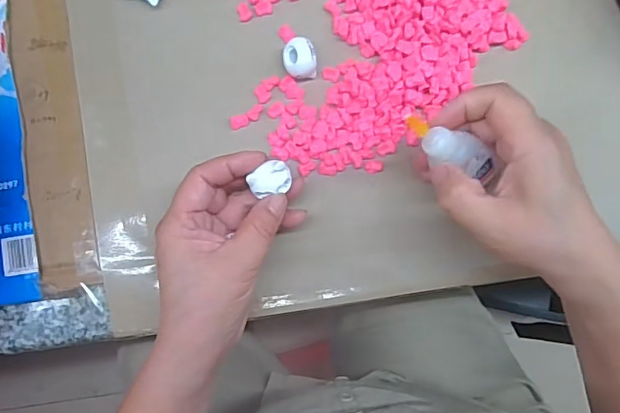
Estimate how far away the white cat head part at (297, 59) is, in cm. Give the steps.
Edges: (299, 36), (299, 81)
Real size ~ 3.0 cm
Apparent size = 81 - 36 = 45 px
Focal length ~ 510 px
Distance from the camera = focal length * real size / apparent size = 510 * 3.0 / 45 = 34.0 cm
